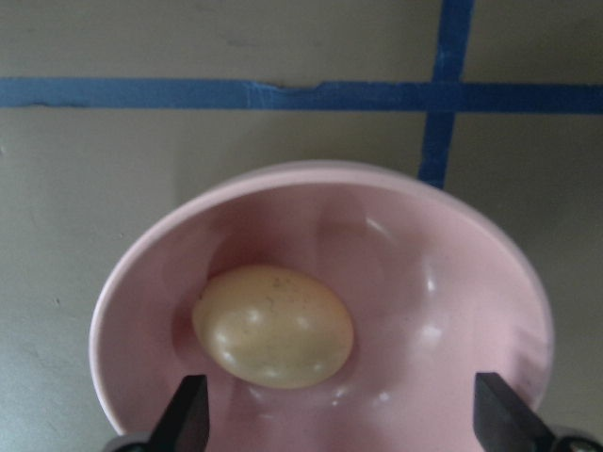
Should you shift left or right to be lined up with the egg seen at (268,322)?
Pretty sure it's left.

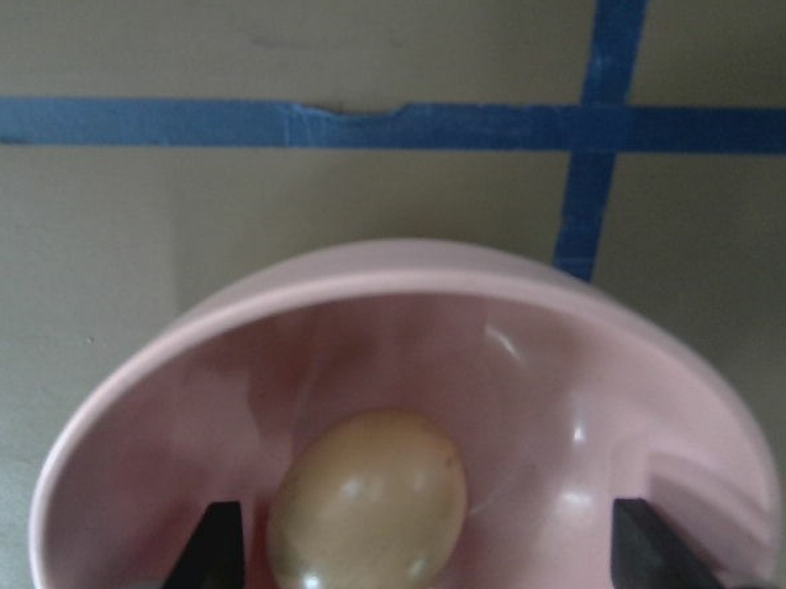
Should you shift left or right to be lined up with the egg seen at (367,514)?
Pretty sure it's left.

